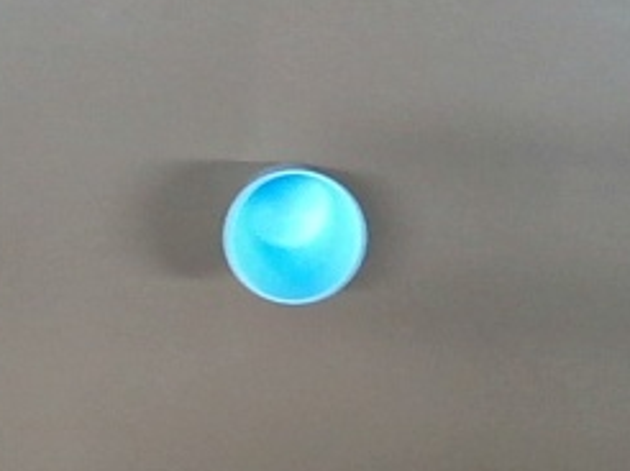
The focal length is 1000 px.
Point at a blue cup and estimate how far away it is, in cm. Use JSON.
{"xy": [295, 229], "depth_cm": 63.1}
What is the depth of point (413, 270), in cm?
64.7
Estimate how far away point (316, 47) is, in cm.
61.8
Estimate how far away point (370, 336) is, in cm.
65.7
